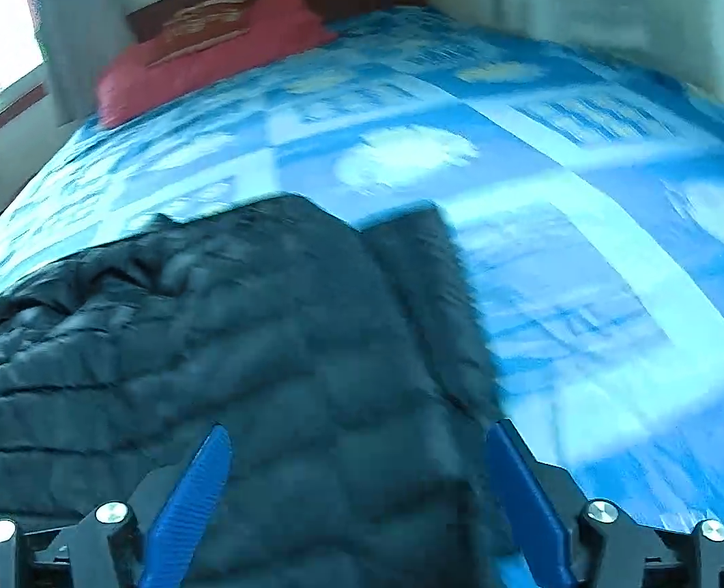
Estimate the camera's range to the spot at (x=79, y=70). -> ~126.8 cm
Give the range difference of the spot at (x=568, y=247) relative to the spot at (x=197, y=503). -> ~17.4 cm
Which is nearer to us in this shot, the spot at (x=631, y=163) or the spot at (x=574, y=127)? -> The spot at (x=631, y=163)
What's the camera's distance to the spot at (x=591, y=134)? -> ~37.1 cm
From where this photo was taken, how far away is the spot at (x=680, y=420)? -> ~15.4 cm
